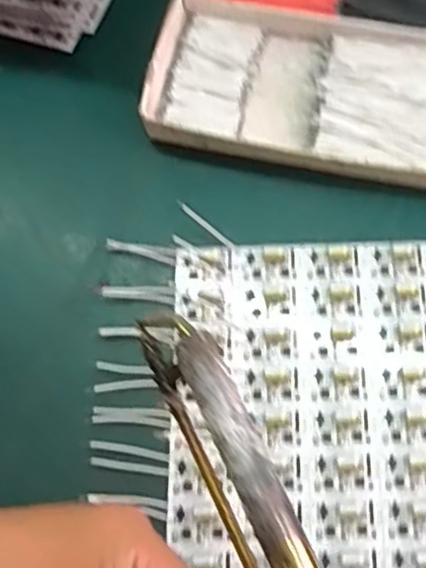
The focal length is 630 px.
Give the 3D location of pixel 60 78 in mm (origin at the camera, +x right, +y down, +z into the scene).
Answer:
(-91, -124, 403)

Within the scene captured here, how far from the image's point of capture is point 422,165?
1.100ft

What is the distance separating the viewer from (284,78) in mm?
381

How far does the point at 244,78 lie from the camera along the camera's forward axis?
1.246 ft

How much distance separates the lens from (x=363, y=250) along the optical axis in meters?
0.339

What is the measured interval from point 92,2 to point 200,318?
218 mm

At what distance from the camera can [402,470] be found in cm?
29.6

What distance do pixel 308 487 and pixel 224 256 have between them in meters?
0.130

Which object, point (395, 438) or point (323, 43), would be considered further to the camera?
point (323, 43)

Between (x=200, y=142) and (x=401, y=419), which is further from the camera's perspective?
(x=200, y=142)

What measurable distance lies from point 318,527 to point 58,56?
313mm

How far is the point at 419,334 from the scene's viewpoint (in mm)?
316

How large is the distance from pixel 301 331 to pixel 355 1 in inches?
8.23

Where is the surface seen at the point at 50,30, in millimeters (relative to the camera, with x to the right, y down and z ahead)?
(-95, -150, 396)

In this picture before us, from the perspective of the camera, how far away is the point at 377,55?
0.370 meters

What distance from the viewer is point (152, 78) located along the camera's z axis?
0.369m

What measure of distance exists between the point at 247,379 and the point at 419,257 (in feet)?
0.377

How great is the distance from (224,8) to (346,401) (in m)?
0.247

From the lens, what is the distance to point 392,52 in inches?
14.53

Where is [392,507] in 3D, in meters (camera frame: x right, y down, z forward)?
(0.087, 0.109, 0.291)
